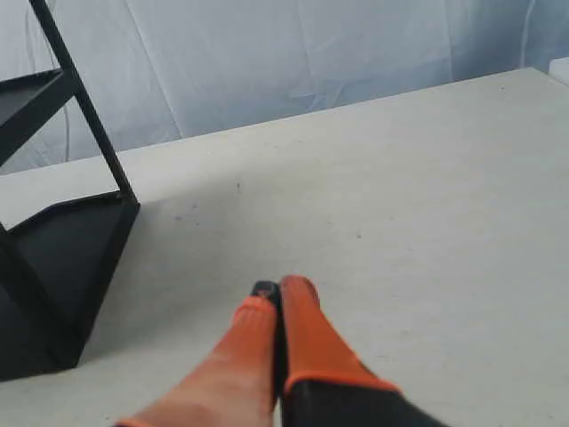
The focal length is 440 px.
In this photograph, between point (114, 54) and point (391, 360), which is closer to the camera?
point (391, 360)

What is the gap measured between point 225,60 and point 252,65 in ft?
0.155

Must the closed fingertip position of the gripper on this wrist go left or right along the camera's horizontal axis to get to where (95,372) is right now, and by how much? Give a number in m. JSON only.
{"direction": "left", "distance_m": 0.143}

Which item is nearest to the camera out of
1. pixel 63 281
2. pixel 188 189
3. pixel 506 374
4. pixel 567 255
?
pixel 506 374

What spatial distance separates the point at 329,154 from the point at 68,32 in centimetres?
49.2

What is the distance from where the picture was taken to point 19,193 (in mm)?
673

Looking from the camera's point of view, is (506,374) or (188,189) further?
(188,189)

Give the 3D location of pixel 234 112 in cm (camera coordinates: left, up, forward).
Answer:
(8.9, 14.8, 79.5)

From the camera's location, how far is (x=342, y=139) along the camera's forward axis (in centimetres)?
59.2

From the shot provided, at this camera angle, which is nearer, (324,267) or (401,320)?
(401,320)

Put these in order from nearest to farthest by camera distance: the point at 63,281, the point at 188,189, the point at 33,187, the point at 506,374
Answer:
the point at 506,374
the point at 63,281
the point at 188,189
the point at 33,187

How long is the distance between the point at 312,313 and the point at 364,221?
34.5cm

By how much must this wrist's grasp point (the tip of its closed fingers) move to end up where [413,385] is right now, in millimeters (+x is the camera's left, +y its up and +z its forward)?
(-83, -89, 159)

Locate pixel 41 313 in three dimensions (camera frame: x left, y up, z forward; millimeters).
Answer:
(176, -87, 321)

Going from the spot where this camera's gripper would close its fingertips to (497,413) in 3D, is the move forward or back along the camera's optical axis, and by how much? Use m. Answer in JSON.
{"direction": "forward", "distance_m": 0.135}

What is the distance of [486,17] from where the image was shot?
0.722m

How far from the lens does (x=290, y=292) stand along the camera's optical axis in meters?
0.105

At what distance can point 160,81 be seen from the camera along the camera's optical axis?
2.517 feet

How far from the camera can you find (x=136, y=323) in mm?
375

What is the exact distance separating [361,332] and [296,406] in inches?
10.64

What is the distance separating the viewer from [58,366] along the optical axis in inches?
13.71

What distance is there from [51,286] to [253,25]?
497mm

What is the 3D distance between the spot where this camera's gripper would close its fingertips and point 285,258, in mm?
288

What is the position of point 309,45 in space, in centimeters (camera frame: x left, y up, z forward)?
(-4.5, 24.8, 73.6)

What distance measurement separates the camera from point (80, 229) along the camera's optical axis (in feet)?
1.664

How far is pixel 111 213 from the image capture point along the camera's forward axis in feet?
1.711

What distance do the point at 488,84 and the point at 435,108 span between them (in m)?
0.101
